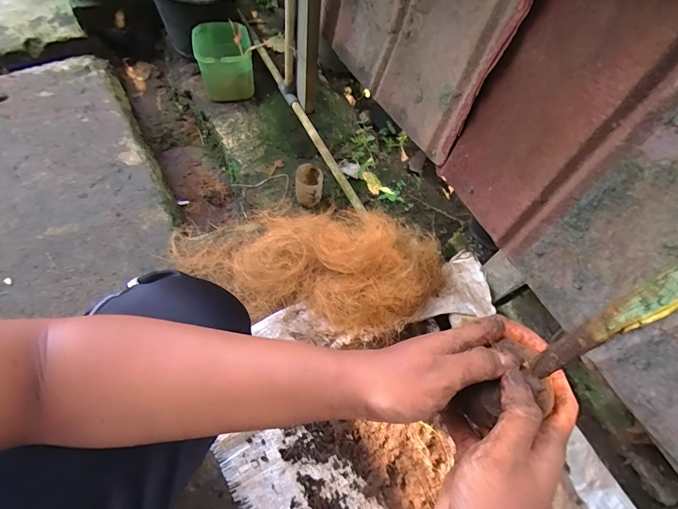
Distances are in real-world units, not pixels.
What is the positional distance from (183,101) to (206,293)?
92.3cm

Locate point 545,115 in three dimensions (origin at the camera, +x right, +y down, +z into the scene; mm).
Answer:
(274, -184, 488)

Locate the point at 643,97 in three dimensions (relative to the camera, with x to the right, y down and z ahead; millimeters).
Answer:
(322, -166, 389)

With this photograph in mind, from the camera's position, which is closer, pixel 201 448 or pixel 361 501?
pixel 201 448

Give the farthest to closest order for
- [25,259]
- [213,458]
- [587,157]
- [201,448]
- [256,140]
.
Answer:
1. [256,140]
2. [25,259]
3. [213,458]
4. [587,157]
5. [201,448]

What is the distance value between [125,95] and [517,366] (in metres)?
1.253

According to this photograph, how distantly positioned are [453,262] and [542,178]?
33.1 cm

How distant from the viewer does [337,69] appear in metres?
1.048

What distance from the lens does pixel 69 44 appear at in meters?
1.189

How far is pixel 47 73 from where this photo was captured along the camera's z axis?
1.075 meters

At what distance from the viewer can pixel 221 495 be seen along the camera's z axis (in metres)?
0.620

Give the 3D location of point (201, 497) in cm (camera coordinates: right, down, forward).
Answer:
(-22.8, 40.4, 61.1)

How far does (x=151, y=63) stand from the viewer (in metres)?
1.222

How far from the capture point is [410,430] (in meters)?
0.668

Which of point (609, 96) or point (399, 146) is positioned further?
point (399, 146)

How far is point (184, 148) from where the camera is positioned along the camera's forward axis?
1156 millimetres

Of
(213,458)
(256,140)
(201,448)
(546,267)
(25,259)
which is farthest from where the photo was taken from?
(256,140)

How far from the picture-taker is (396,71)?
2.294ft

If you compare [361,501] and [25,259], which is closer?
[361,501]

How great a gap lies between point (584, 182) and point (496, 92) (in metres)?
0.180

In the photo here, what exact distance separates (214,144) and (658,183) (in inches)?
40.92

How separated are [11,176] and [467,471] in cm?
115.6

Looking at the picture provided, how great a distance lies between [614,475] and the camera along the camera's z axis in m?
0.705
